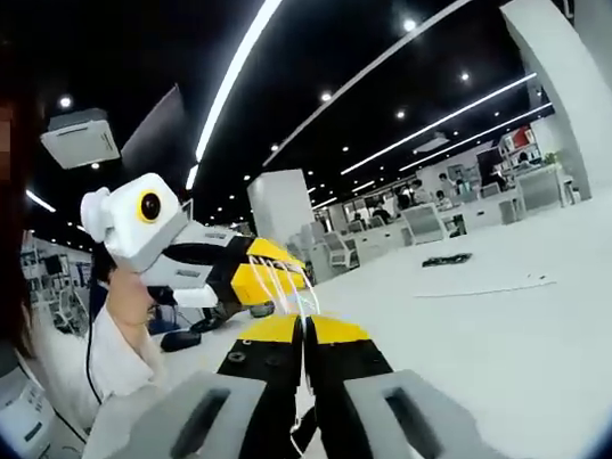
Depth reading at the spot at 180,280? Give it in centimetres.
17.6 cm

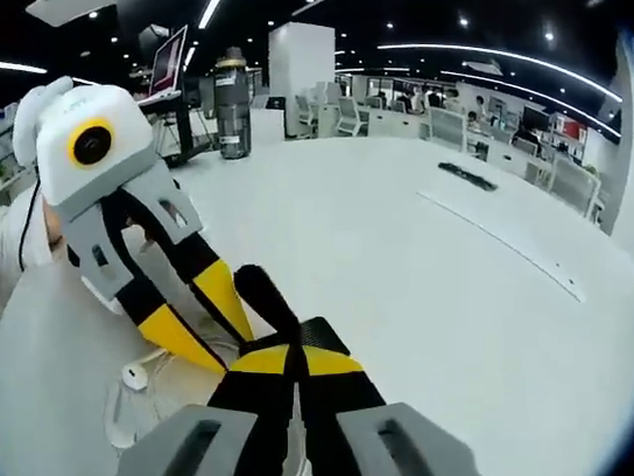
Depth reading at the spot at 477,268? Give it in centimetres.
20.5 cm

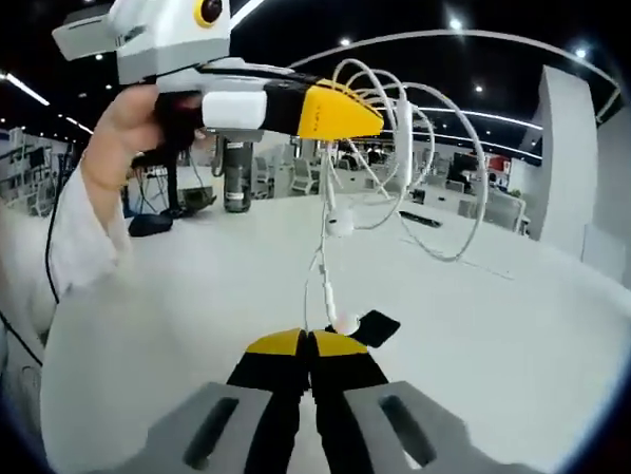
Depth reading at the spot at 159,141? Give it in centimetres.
11.7 cm

